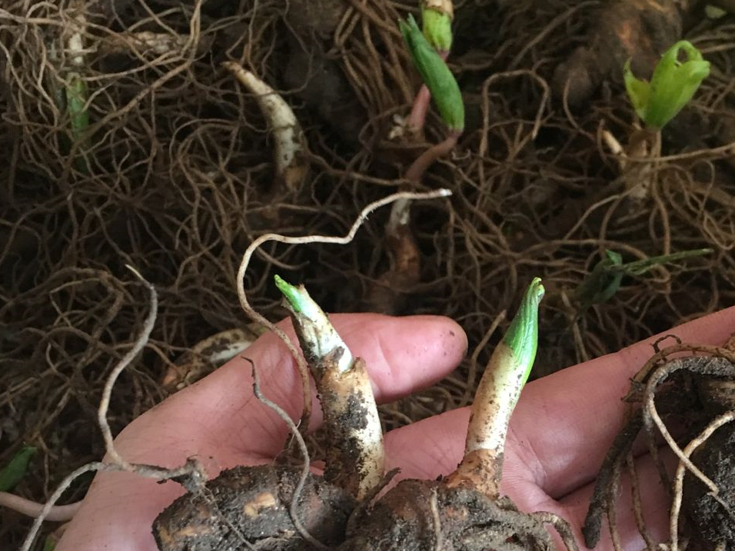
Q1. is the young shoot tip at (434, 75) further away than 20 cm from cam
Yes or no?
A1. Yes

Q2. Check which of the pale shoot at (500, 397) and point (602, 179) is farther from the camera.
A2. Point (602, 179)

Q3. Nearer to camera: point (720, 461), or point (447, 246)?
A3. Point (720, 461)

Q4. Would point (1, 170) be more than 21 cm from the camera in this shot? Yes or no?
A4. Yes

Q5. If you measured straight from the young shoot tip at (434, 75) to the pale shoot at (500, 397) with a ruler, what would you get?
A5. About 7.7 cm

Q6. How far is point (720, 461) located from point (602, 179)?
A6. About 10.5 cm

